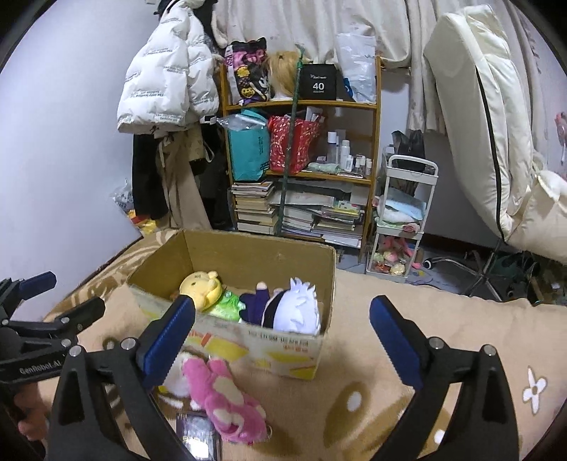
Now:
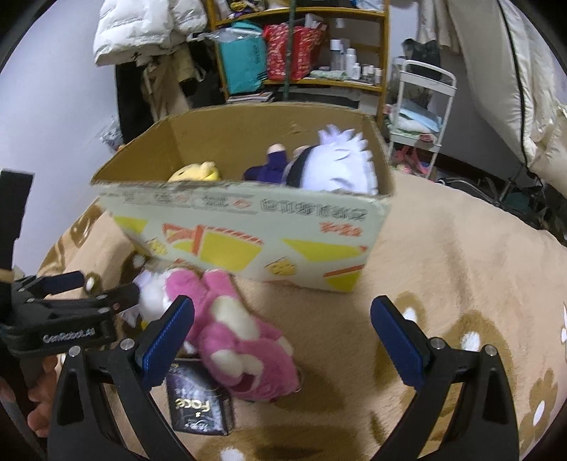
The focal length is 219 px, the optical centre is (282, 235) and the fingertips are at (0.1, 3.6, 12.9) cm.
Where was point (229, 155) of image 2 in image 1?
[229, 268]
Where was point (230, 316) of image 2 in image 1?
[225, 389]
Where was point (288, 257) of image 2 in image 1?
[265, 358]
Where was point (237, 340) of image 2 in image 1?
[229, 403]
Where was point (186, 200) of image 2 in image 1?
[202, 320]
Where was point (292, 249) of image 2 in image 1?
[267, 355]
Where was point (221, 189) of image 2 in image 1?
[224, 321]
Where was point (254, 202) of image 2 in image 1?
[243, 330]
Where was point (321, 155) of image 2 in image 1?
[288, 300]
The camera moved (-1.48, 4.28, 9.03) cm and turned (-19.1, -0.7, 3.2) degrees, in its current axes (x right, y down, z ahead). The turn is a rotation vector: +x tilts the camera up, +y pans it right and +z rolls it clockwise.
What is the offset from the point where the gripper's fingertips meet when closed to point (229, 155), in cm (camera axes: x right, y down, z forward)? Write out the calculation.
Match in image 1: (229, 268)
Lens distortion: too large to triangulate
Estimated depth ~ 25.9 cm
Right of the camera ~ -6.7 cm
Down from the camera ~ -10.2 cm
Offset = (right, down, depth) - fingertips = (-6.7, -10.2, 25.9) - (0.1, 3.6, 12.9) = (-6.8, -13.8, 13.0) cm
Between the fingers? no
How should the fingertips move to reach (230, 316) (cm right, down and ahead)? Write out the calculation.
Match in image 1: (225, 389)
Lens distortion: too large to triangulate
Estimated depth ~ 14.1 cm
Right of the camera ~ -3.6 cm
Down from the camera ~ 5.6 cm
Offset = (right, down, depth) - fingertips = (-3.6, 5.6, 14.1) - (0.1, 3.6, 12.9) = (-3.7, 2.0, 1.2) cm
Between the fingers? no
